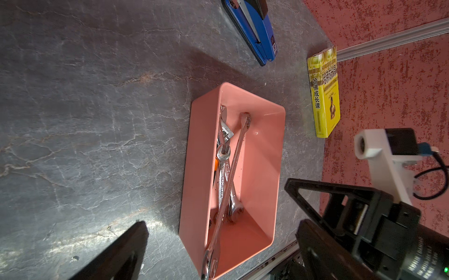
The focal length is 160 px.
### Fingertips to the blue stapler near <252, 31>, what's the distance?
0.352 m.

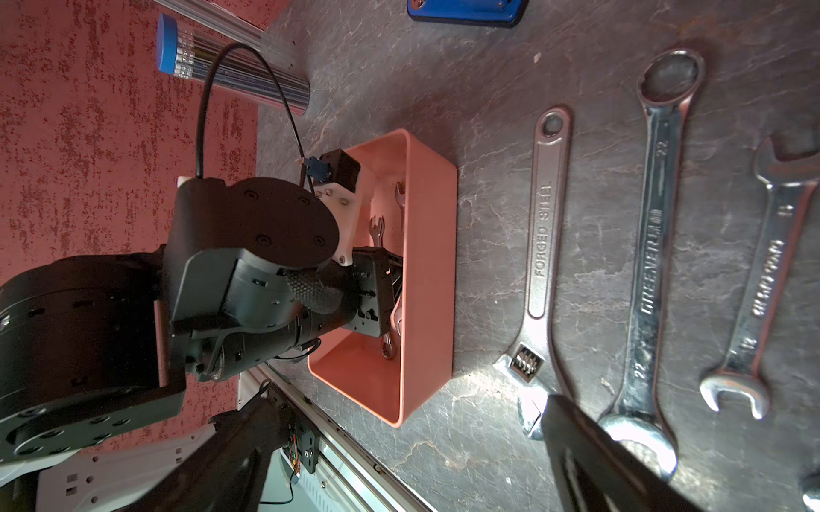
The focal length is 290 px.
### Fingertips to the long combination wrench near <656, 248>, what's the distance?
0.198 m.

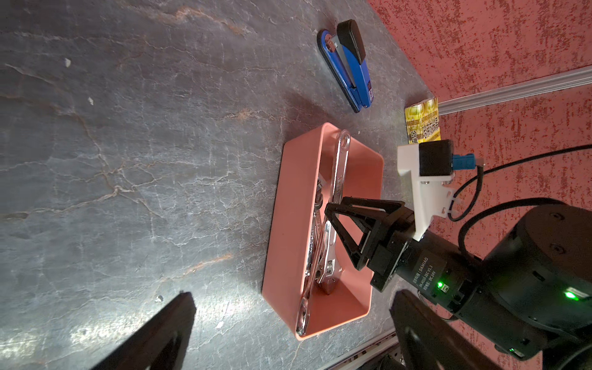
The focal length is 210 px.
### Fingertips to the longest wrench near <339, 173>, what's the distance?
0.204 m.

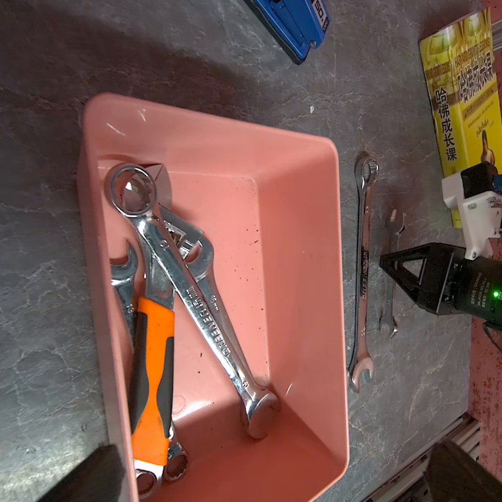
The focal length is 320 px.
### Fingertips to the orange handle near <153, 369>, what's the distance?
0.140 m.

